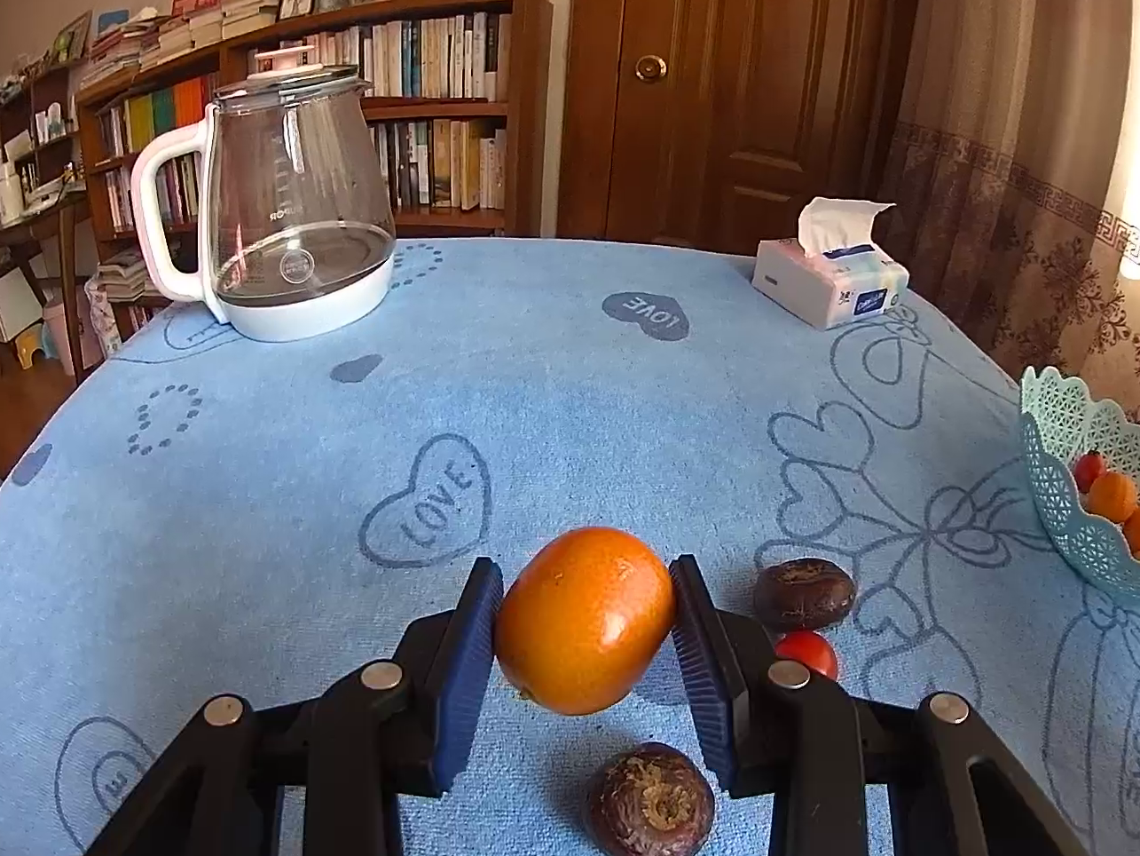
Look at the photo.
1. Say the depth of the orange at x=585, y=621. Answer in centimeters. No need to be exact. Spell it out.
ten centimetres
2. How wide does the hand have to open to take the orange at x=585, y=621 in centimeters? No need to be exact. Spell it out.
three centimetres
3. From the blue tablecloth at x=499, y=395, how far is the orange at x=585, y=621 in centimeters? No need to be exact. Spell it out.
twenty-two centimetres
4. How far away from the viewer does the blue tablecloth at x=499, y=395 sit in centimeters? No need to be exact. Spell it out.
thirty-one centimetres
